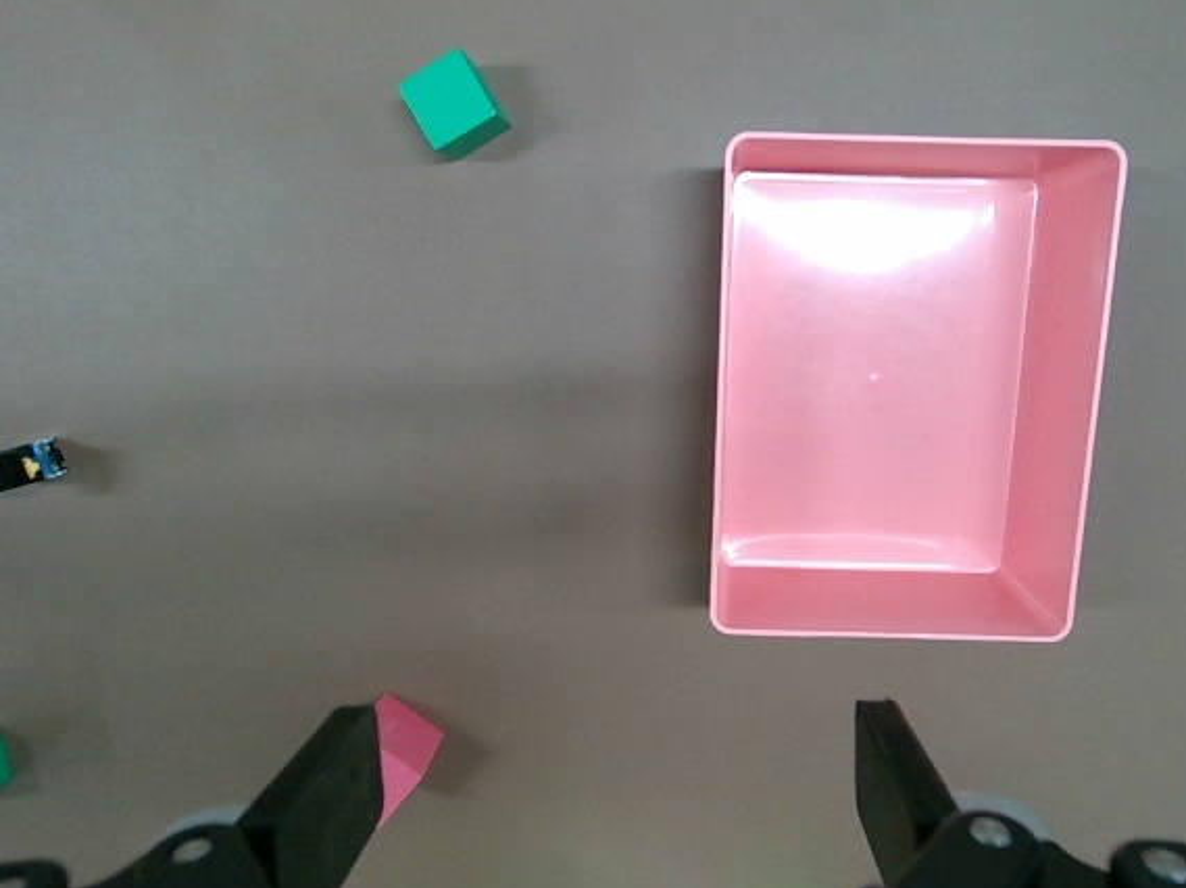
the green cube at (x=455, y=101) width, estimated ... 2.1 in
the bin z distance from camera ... 20.1 in
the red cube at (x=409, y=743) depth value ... 24.9 in
